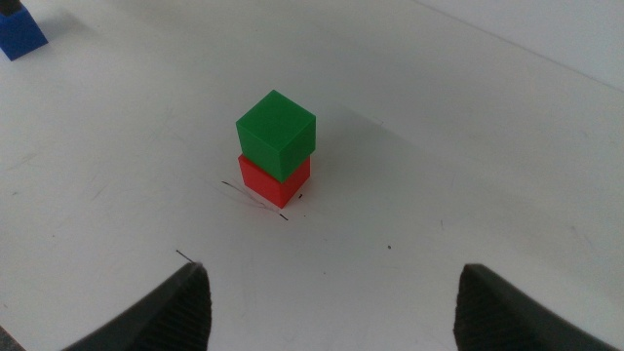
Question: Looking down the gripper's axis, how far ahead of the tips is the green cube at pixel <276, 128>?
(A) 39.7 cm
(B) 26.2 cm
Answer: (B)

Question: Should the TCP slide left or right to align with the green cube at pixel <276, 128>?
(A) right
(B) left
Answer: (B)

